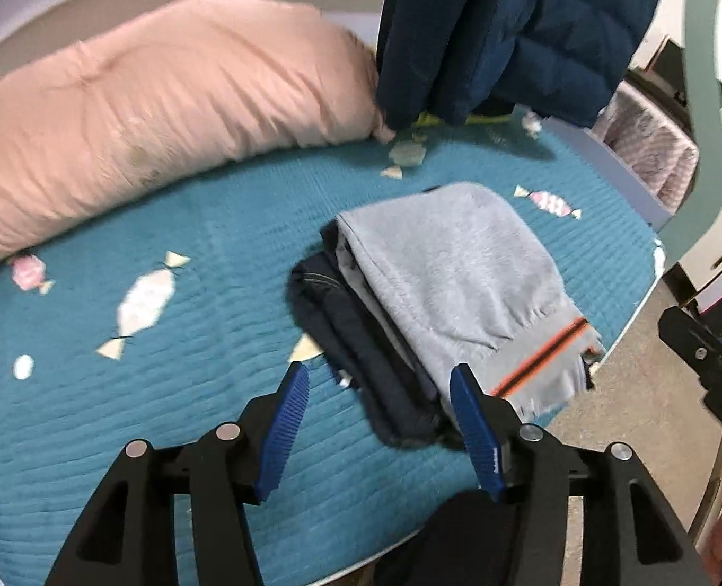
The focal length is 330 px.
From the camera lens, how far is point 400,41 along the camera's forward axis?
1.190 ft

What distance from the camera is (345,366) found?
313 millimetres

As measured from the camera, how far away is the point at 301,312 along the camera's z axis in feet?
1.125

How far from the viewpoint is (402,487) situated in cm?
25.8

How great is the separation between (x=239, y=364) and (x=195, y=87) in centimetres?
36.3

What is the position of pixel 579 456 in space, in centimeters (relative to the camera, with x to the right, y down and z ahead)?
(5.5, 4.2, 6.2)

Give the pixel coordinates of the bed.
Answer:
(166, 397)

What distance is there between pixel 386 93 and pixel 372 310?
345mm

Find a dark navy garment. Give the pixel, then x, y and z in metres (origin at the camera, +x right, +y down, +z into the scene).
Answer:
(369, 364), at (0.008, 0.068, 0.307)

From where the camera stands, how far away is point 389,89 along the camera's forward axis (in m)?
0.430

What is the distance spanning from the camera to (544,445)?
0.064m

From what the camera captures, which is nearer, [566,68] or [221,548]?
[221,548]

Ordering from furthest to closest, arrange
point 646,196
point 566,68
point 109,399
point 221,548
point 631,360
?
point 631,360
point 646,196
point 566,68
point 109,399
point 221,548

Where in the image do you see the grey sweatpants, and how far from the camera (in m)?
(453, 275), 0.331 m

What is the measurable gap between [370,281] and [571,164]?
2.495ft

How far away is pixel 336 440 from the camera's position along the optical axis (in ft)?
0.907

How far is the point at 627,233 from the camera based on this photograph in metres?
0.578

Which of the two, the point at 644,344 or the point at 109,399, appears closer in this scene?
the point at 109,399

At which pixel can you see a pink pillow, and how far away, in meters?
[140, 121], 0.327 meters

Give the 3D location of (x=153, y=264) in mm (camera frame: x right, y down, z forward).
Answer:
(-259, -36, 349)

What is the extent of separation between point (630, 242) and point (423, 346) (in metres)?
0.642
